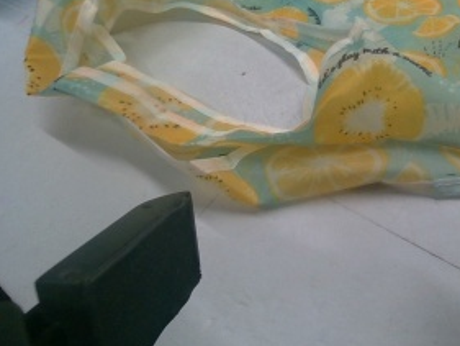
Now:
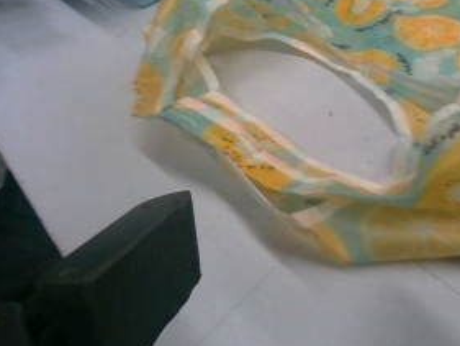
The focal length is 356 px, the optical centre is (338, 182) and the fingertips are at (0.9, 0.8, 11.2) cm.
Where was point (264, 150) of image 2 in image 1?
[169, 110]
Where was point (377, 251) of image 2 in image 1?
[284, 190]
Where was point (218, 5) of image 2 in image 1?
out of view
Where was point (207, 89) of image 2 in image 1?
[109, 61]
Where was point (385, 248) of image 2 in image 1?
[291, 185]
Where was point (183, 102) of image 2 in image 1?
[77, 71]
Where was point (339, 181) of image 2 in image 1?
[245, 129]
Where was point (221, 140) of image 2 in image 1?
[119, 103]
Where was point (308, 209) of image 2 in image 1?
[212, 158]
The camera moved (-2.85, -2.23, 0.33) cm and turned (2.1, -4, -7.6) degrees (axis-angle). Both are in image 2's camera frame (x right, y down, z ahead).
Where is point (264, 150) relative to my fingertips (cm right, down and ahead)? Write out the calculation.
Match in image 1: (169, 110)
Lens distortion: small
With the camera's turn undone = (169, 110) rotated by (-2.1, 4, 7.6) degrees = (209, 106)
Disparity in x = 209 − 264 = -55 px
Pixels from centre = 209 − 338 = -129 px
Depth = (focal length × move right − pixels from centre × move ahead) / disparity = (356 × (-2.85) − (-129) × 0.33) / (-55) = (-1014.6 − (-42.57)) / (-55) = -972.03 / (-55) = 17.7 cm
Right of the camera = (x − centre x) × depth / focal length = (264 − 338) × 17.7 / 356 = -3.7 cm
Down from the camera = (y − centre y) × depth / focal length = (150 − 182) × 17.7 / 356 = -1.6 cm
From the fingertips = (right, down, depth) − fingertips = (-3.7, -1.6, 17.7) − (0.9, 0.8, 11.2) = (-4.6, -2.4, 6.5) cm
If I closed now, would that point be between the fingertips? no
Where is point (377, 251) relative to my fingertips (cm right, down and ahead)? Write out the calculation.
Match in image 1: (284, 190)
Lens distortion: small
With the camera's turn undone = (284, 190) rotated by (-2.1, 4, 7.6) degrees = (308, 197)
Disparity in x = 308 − 377 = -69 px
Pixels from centre = 308 − 338 = -30 px
Depth = (focal length × move right − pixels from centre × move ahead) / disparity = (356 × (-2.85) − (-30) × 0.33) / (-69) = (-1014.6 − (-9.9)) / (-69) = -1004.7 / (-69) = 14.6 cm
Right of the camera = (x − centre x) × depth / focal length = (377 − 338) × 14.6 / 356 = 1.6 cm
Down from the camera = (y − centre y) × depth / focal length = (251 − 182) × 14.6 / 356 = 2.8 cm
From the fingertips = (right, down, depth) − fingertips = (1.6, 2.8, 14.6) − (0.9, 0.8, 11.2) = (0.7, 2.0, 3.4) cm
If I closed now, would that point be between the fingertips? no
